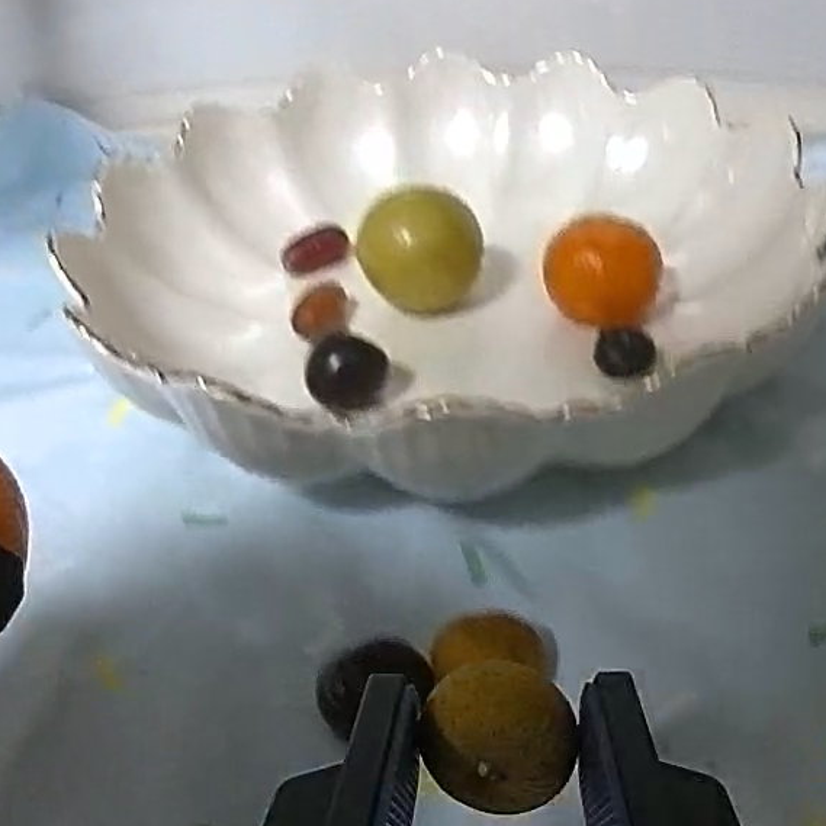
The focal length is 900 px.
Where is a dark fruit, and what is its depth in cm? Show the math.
Position in the image: (336, 674)
Opposite edges: (318, 709), (423, 656)
Span in the image = √((423 − 318)² + (709 − 656)²) = 118 px
Physical span ≈ 2.8 cm
Depth = focal length × physical span / span in the image = 900 × 2.8 / 118 = 21.4 cm
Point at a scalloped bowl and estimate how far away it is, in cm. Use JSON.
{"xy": [182, 293], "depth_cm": 33.3}
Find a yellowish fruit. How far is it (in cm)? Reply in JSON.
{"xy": [497, 726], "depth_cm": 11.2}
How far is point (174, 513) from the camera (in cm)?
27.0
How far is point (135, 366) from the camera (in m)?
0.229
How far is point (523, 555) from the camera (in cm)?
25.1
